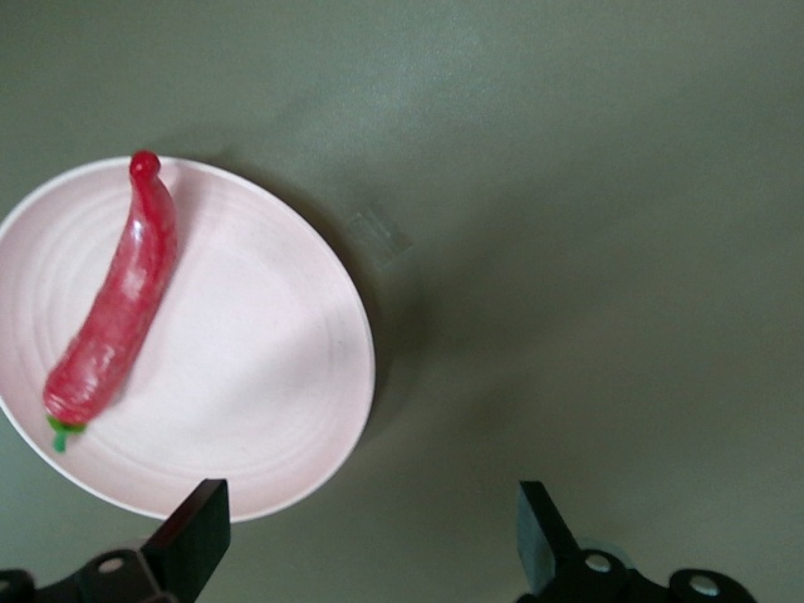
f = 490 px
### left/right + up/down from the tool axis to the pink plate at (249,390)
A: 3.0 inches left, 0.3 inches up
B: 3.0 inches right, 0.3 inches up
A: 3.0 inches left, 0.3 inches up

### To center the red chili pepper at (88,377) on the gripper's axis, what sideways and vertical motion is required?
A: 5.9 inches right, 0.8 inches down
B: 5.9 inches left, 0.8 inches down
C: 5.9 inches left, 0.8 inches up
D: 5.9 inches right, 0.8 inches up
C: 5.9 inches left, 0.8 inches up

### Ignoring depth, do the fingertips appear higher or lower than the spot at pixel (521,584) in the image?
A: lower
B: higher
B: higher

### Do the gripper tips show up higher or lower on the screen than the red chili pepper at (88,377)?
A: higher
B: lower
B: lower

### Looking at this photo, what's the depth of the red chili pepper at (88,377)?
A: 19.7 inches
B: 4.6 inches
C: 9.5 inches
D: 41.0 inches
C: 9.5 inches

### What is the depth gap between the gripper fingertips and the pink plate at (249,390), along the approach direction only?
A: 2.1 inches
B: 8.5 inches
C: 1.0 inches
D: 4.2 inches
D: 4.2 inches

